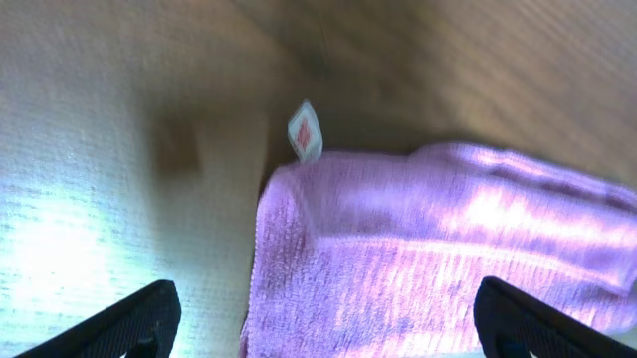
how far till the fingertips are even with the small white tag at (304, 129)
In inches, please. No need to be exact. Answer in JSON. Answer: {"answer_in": 3}
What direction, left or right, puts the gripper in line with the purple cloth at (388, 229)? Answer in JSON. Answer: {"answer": "right"}
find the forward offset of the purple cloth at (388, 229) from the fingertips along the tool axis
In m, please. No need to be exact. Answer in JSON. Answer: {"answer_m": 0.06}
